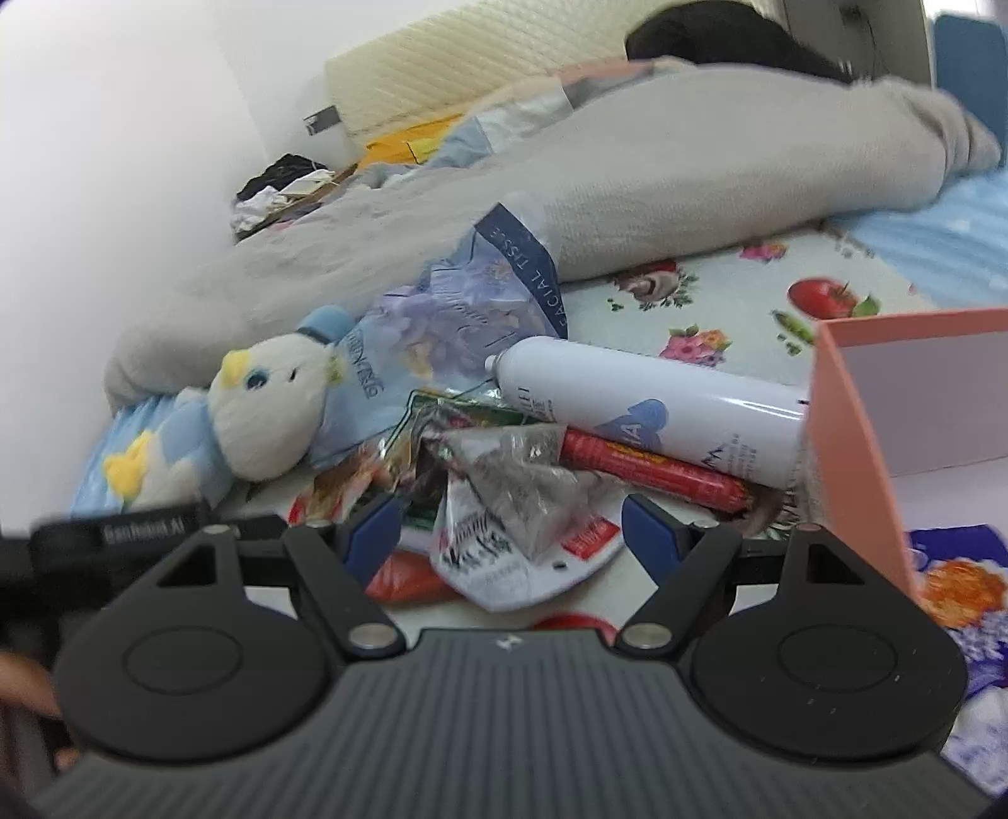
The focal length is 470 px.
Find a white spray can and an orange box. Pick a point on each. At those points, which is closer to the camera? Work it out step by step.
White spray can: at (736, 424), depth ~ 22.7 cm
Orange box: at (908, 407), depth ~ 17.4 cm
Comparison: 17.4 < 22.7
Closer to the camera: orange box
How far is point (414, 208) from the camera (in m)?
0.62
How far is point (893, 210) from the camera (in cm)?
40.0
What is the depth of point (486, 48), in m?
1.39
